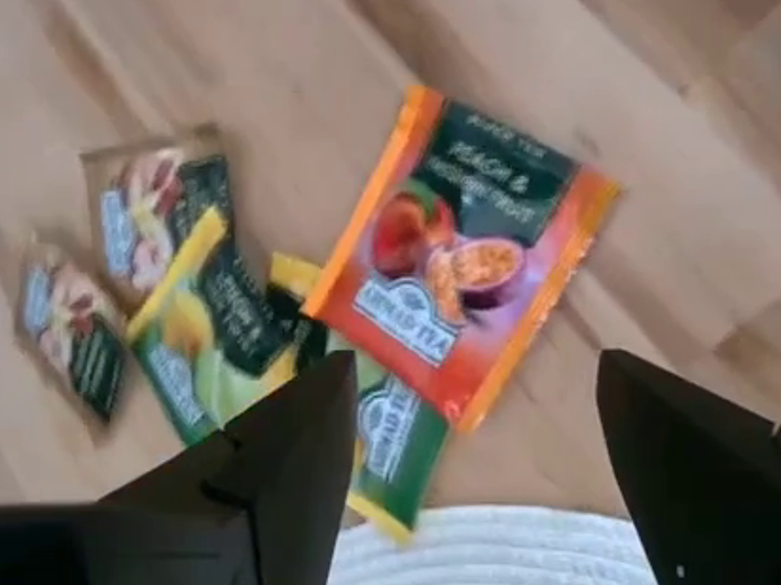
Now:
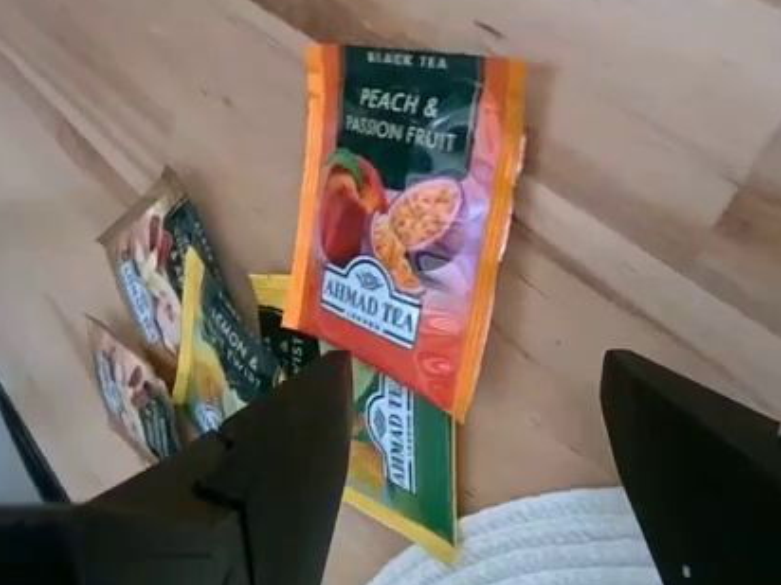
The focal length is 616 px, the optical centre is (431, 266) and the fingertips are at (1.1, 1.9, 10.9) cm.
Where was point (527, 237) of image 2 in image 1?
[563, 307]
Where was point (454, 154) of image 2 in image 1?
[527, 225]
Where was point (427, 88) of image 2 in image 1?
[519, 166]
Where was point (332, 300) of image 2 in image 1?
[366, 305]
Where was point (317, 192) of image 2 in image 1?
[376, 206]
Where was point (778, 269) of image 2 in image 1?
[746, 389]
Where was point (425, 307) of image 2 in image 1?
[461, 338]
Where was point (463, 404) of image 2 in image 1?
[470, 423]
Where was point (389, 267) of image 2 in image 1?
[437, 296]
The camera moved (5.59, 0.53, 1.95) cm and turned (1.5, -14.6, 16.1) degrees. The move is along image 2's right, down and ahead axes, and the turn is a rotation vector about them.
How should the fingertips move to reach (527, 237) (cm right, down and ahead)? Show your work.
Match in image 1: (563, 307)
Lens distortion: small
With the camera's turn undone = (563, 307) rotated by (-1.5, 14.6, -16.1) degrees = (748, 262)
Shift in x = 748 - 527 = 221 px
Pixels from centre = 748 - 431 = 317 px
Depth = (focal length * move right - pixels from centre * move ahead) / shift = (616 * 5.59 - 317 * 1.95) / 221 = (3443.44 - 618.15) / 221 = 2825.29 / 221 = 12.8 cm
Right of the camera = (x - centre x) * depth / focal length = (527 - 431) * 12.8 / 616 = 2.0 cm
Down from the camera = (y - centre y) * depth / focal length = (237 - 266) * 12.8 / 616 = -0.6 cm
Offset = (right, down, depth) - fingertips = (2.0, -0.6, 12.8) - (1.1, 1.9, 10.9) = (0.9, -2.5, 1.9) cm
Between the fingers? no
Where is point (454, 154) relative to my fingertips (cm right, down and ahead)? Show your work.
Match in image 1: (527, 225)
Lens distortion: small
With the camera's turn undone = (527, 225) rotated by (-1.5, 14.6, -16.1) degrees = (681, 189)
Shift in x = 681 - 454 = 227 px
Pixels from centre = 681 - 431 = 250 px
Depth = (focal length * move right - pixels from centre * move ahead) / shift = (616 * 5.59 - 250 * 1.95) / 227 = (3443.44 - 487.5) / 227 = 2955.94 / 227 = 13.0 cm
Right of the camera = (x - centre x) * depth / focal length = (454 - 431) * 13.0 / 616 = 0.5 cm
Down from the camera = (y - centre y) * depth / focal length = (154 - 266) * 13.0 / 616 = -2.4 cm
Offset = (right, down, depth) - fingertips = (0.5, -2.4, 13.0) - (1.1, 1.9, 10.9) = (-0.6, -4.3, 2.1) cm
Between the fingers? no
